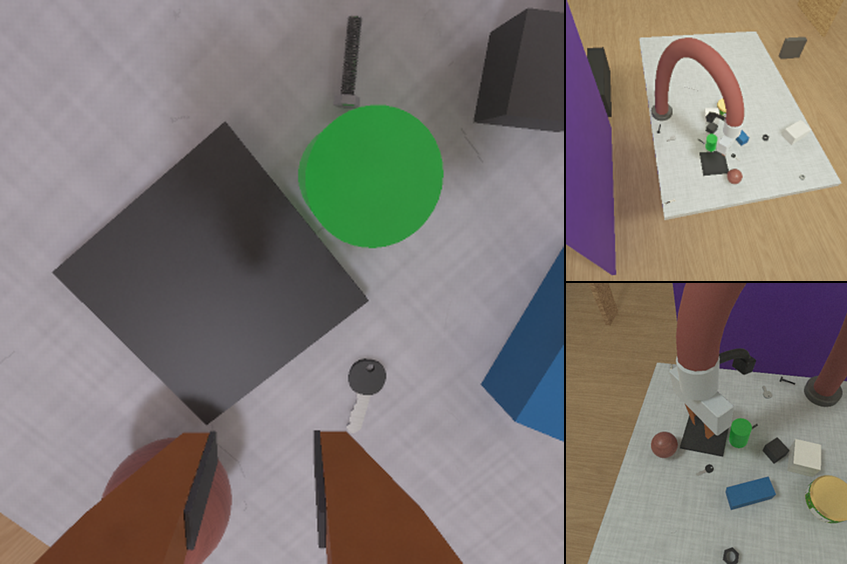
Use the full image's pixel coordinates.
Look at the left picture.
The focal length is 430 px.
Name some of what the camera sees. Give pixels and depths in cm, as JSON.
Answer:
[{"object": "cylinder", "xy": [371, 177], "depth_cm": 13.4}, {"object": "bolt", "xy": [350, 65], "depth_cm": 17.2}, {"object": "key", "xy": [363, 389], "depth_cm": 21.3}, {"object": "tile", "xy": [211, 276], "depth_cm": 19.4}]

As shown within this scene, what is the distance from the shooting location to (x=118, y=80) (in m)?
0.180

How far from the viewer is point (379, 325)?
208mm

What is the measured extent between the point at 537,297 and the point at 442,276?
0.047 m

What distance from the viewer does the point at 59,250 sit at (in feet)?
0.650

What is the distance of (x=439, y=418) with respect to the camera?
0.724 feet

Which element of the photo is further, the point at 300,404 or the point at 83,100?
the point at 300,404

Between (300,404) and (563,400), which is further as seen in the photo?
(300,404)

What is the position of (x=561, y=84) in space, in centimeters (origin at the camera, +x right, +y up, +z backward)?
(10.2, 7.2, -15.4)

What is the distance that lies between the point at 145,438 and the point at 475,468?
174mm

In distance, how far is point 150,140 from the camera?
186mm

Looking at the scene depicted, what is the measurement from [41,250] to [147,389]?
0.263 ft

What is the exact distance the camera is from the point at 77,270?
0.633 feet

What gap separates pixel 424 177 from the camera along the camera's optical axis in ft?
0.440

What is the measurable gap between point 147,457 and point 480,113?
0.663ft

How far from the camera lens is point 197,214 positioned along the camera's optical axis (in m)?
0.187

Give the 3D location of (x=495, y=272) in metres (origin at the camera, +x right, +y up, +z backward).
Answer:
(0.102, 0.005, -0.201)
